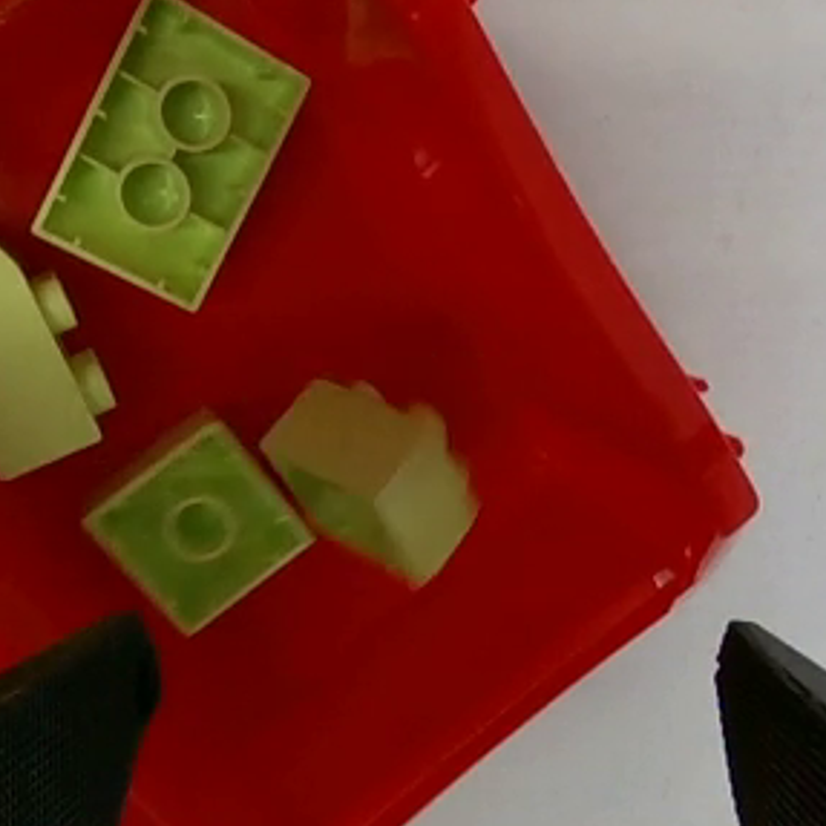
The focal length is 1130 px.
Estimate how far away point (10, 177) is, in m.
0.205
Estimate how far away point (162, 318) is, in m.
0.223
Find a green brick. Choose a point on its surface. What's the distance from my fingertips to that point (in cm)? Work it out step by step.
Where the fingertips would meet: at (428, 636), depth ≈ 14.9 cm
Green brick: at (185, 122), depth ≈ 19.9 cm
Ahead = object depth - fingertip depth = 19.9 - 14.9 = 5.0 cm
Right of the fingertips ≈ -4.5 cm
Down from the fingertips ≈ -8.5 cm
Distance = √(ahead² + right² + down²) = √(5.0² + (-4.5)² + (-8.5)²) = 10.8 cm
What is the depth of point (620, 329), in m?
0.180
